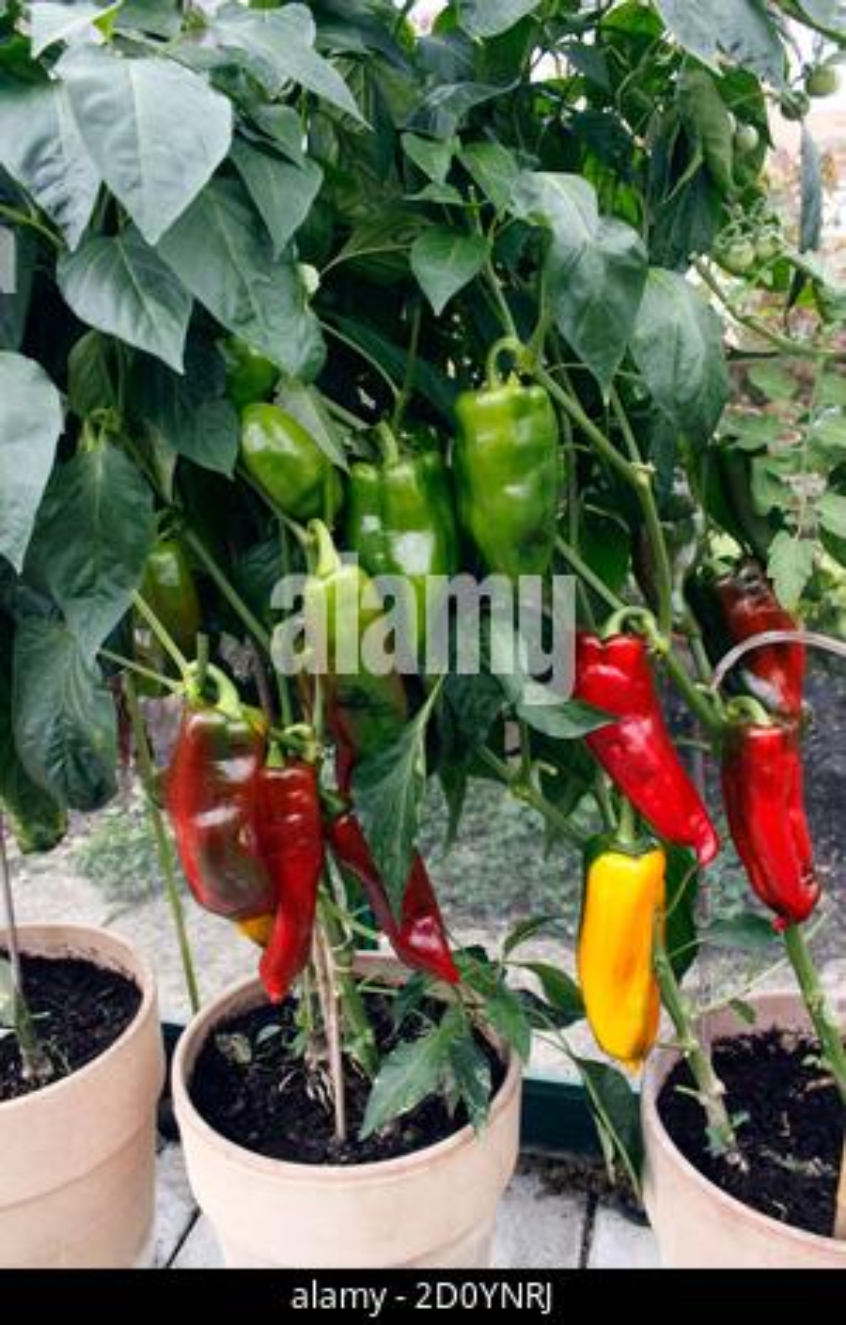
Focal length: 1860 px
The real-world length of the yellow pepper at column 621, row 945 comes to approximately 0.5 feet.
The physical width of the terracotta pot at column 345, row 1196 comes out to 0.7 feet.
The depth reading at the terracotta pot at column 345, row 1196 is 4.1 feet.
